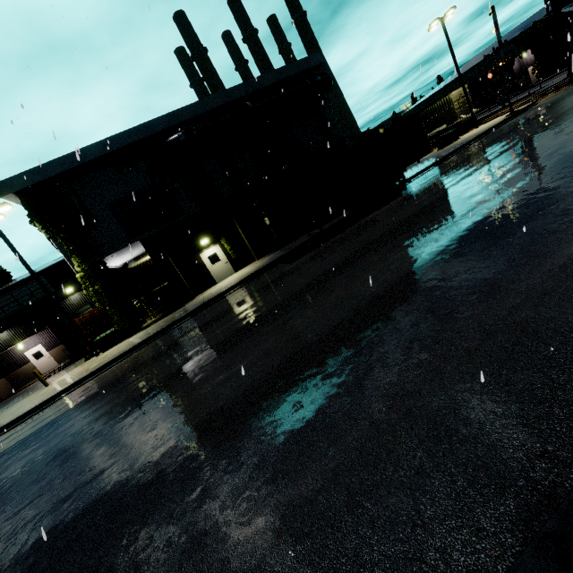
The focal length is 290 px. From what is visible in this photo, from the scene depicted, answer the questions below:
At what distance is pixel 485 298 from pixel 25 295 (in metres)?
31.9

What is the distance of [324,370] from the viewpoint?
4.66 metres

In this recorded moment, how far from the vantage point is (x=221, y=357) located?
24.8 feet

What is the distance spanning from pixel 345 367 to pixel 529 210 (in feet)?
17.8

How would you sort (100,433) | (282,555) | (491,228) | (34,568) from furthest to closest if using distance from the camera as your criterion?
(100,433)
(491,228)
(34,568)
(282,555)

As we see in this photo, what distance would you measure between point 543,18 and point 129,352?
68.8 m

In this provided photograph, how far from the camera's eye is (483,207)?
7758 mm

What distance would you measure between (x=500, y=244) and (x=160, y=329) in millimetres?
14584

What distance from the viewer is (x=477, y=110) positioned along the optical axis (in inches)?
1148

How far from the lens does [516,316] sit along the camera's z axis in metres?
3.61

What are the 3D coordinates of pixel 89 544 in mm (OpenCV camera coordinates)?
(-2615, 3421, 3795)

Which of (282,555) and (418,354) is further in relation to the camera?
(418,354)

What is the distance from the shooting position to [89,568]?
3430mm

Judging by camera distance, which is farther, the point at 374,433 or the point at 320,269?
the point at 320,269

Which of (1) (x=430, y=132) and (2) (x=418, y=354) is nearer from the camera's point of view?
(2) (x=418, y=354)

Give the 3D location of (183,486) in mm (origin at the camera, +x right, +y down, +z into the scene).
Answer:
(-1403, 2715, 3887)

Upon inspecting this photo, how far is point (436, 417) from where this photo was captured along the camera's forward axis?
2.92 metres

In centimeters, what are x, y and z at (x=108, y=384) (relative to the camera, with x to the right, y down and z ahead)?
(-690, 381, 1112)

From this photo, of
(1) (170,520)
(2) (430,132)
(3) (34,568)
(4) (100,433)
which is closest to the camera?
(1) (170,520)

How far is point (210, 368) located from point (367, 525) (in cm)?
554

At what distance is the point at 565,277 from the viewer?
12.5ft

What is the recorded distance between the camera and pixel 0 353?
2352 centimetres

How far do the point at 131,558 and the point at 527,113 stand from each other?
1194 inches
